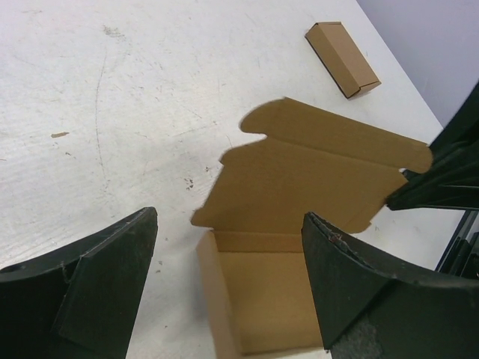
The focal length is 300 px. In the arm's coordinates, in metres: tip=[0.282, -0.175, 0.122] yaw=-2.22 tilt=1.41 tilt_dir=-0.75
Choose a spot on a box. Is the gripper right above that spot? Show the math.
Box: at (355, 78)
Going straight down, the gripper lands at: (163, 260)
Error right in the image ≈ 0.252 m
Error up in the image ≈ 0.309 m
Image right, in the arm's axes = (cos(yaw), sin(yaw)) = (cos(-2.22), sin(-2.22)) = (-0.605, -0.797)
Image up, in the arm's axes = (-sin(yaw), cos(yaw)) = (0.797, -0.605)
Move = error right × image right + error up × image up = 0.252 × (-0.605, -0.797) + 0.309 × (0.797, -0.605) = (0.094, -0.388) m
New position = tip + move = (0.282, -0.175) + (0.094, -0.388) = (0.376, -0.563) m
Length of the move = √(0.094² + (-0.388)²) = 0.399 m
Lined up (within 0.02 m)? 0.399 ≥ 0.02, so no
